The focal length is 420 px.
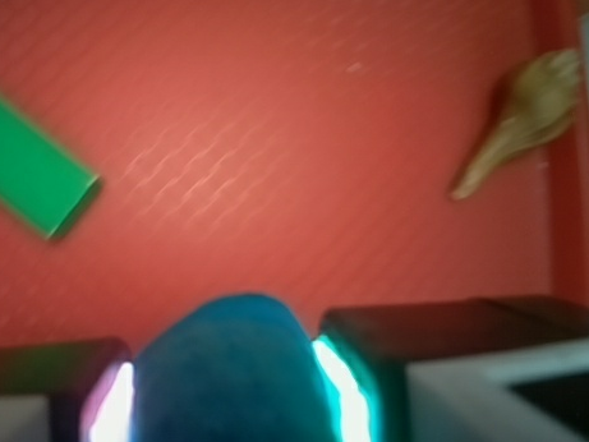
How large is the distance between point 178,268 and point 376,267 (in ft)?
0.285

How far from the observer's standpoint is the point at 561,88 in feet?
0.645

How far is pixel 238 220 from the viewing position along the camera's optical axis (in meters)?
0.180

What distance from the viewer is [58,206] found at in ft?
0.506

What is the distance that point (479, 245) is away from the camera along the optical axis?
207 mm

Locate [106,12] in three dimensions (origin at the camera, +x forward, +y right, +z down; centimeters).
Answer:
(17.2, -8.1, -9.2)

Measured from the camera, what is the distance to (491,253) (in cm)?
20.8

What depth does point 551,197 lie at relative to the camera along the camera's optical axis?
0.213 metres

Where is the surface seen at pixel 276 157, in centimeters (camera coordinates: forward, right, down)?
(18.6, -0.8, -2.8)

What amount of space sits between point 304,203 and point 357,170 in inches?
1.13

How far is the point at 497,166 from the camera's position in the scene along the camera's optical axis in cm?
21.0

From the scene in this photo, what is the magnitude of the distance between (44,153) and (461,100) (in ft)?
0.621

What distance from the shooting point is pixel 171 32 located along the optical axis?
0.586 feet

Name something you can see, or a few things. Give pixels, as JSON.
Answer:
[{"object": "teal-blue ball", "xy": [229, 399]}]

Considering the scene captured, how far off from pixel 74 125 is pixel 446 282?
178mm
